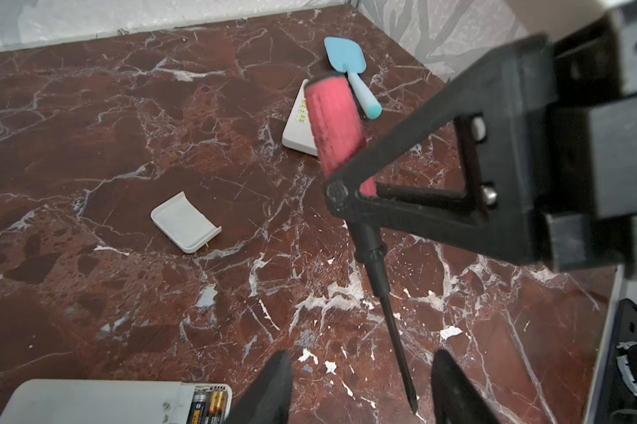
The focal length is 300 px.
Which side of the batteries is its far side from the gripper, left or right, as the camera sees it?

left

The batteries would end up on which side, right or left, if the picture were turned through 180°?

right

